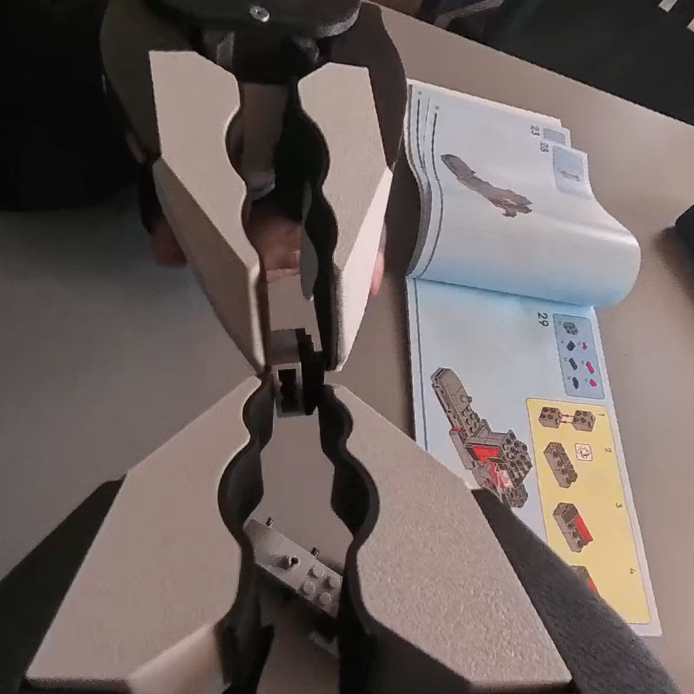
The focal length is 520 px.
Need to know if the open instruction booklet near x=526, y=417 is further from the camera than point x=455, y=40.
no
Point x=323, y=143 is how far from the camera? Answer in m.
Approximately 0.169 m.
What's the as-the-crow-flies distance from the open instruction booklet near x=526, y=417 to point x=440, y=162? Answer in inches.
They're about 7.0 in apart.
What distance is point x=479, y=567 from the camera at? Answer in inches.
The depth is 3.1 in.
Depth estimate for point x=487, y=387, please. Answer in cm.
It's roughly 30.1 cm from the lens.
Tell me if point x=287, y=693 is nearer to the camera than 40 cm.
yes
